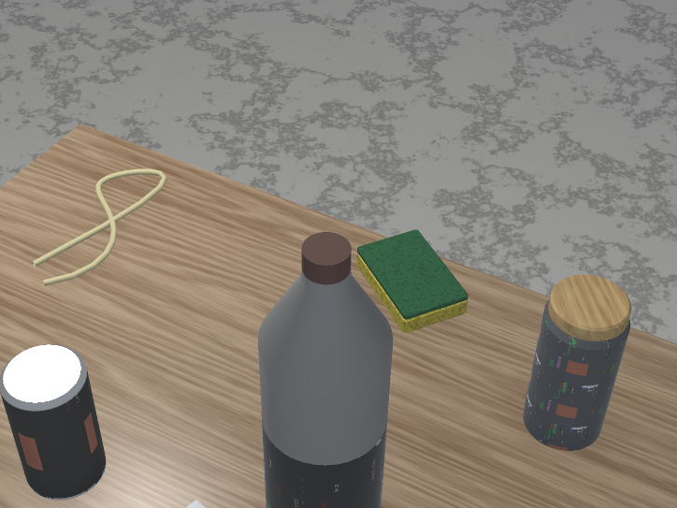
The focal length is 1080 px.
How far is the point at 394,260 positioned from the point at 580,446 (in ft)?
0.856

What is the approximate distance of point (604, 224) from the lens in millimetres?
2246

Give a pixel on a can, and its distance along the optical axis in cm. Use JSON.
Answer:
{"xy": [53, 421], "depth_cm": 81.4}

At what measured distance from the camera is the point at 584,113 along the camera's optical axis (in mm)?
2538

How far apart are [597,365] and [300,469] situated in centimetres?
26.2

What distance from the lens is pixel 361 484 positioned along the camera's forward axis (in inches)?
29.67

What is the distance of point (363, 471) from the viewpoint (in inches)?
29.34

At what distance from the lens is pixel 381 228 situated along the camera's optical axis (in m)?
2.226

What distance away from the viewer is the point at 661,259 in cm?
217.0

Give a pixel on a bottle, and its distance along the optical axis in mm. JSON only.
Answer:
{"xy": [324, 398], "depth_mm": 678}

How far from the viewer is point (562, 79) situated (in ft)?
8.665

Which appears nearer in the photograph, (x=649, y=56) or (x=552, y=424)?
(x=552, y=424)

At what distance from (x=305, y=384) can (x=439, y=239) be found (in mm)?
1551

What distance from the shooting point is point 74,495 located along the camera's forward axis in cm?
87.9

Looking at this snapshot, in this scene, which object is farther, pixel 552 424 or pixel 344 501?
pixel 552 424

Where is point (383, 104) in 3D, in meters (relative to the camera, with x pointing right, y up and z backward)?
(0.107, 0.353, -2.554)

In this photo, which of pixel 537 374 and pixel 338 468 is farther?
pixel 537 374

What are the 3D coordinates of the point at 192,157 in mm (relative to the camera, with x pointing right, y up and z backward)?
(-323, 213, -2391)

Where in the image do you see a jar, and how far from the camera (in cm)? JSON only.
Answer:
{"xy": [576, 361], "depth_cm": 84.7}

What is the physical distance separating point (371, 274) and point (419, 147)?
1.404m
